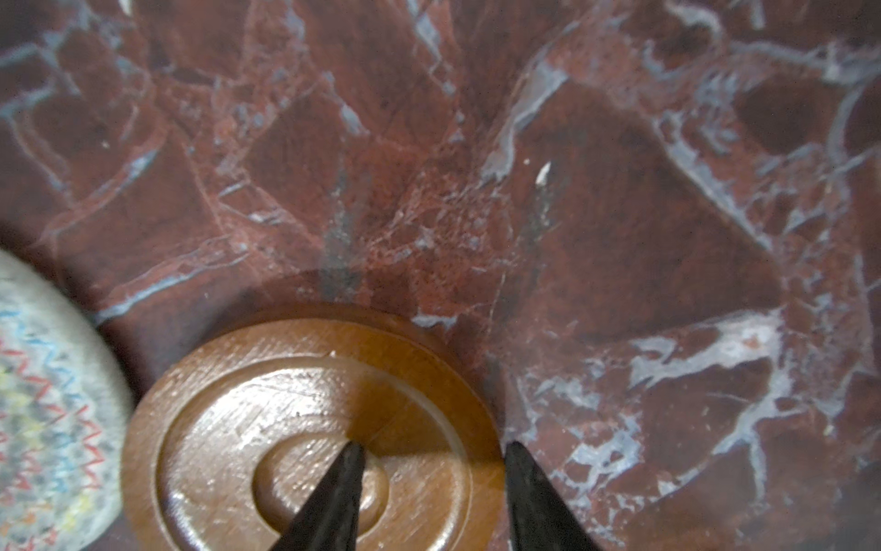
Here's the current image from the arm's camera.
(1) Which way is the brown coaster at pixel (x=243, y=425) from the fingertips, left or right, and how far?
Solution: 5.0 centimeters to the left.
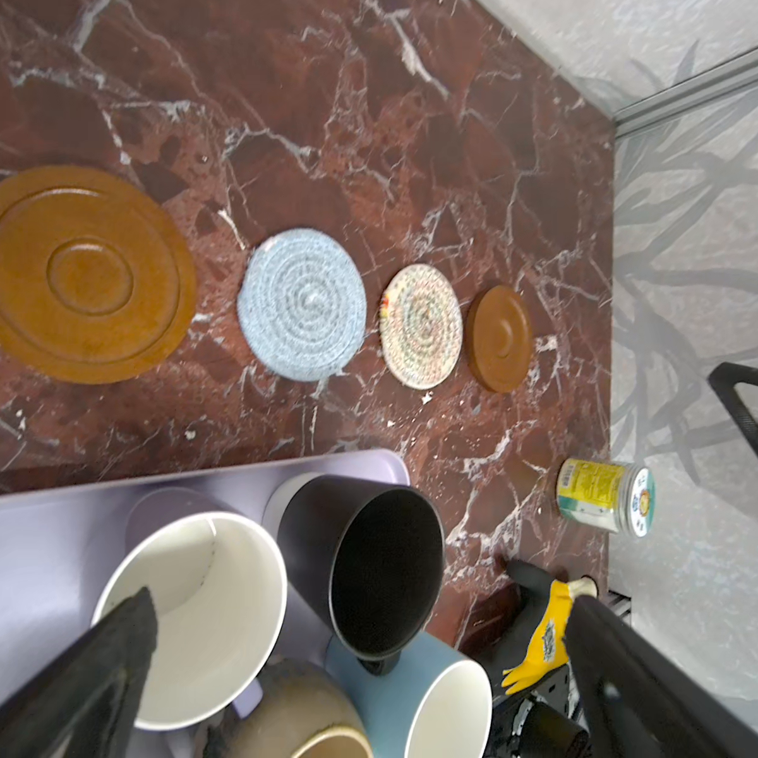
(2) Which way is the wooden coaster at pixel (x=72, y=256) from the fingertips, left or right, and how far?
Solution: 15.2 centimeters to the left.
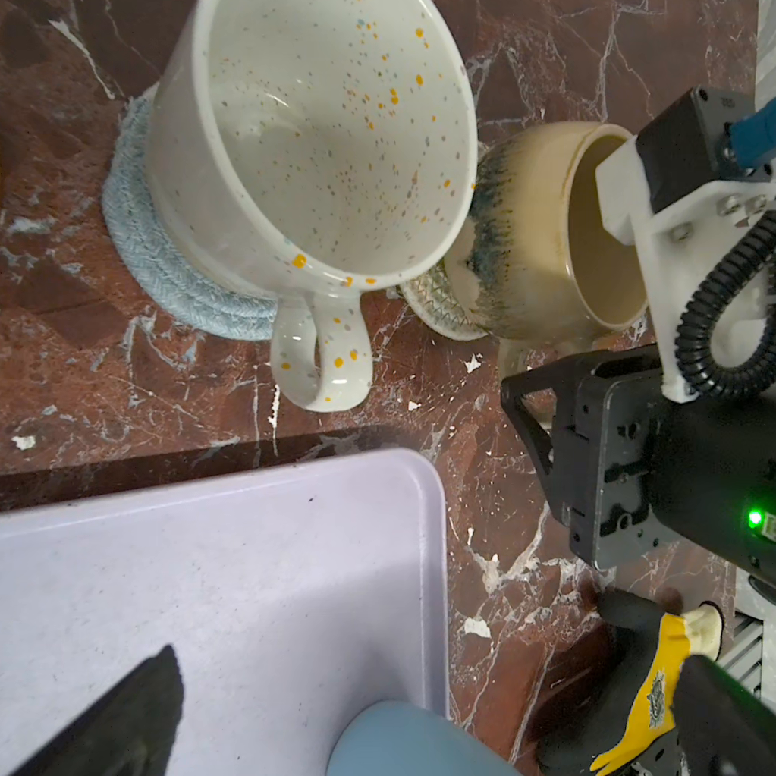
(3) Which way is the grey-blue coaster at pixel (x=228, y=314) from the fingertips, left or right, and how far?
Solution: 8.2 centimeters to the left.
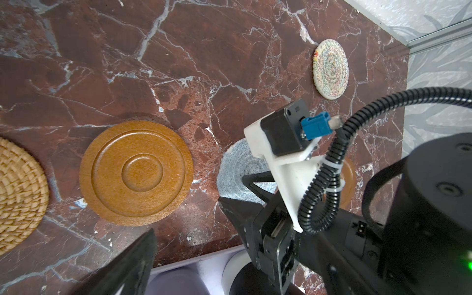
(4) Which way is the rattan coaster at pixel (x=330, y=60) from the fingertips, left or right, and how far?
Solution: 19.0 centimeters to the right.
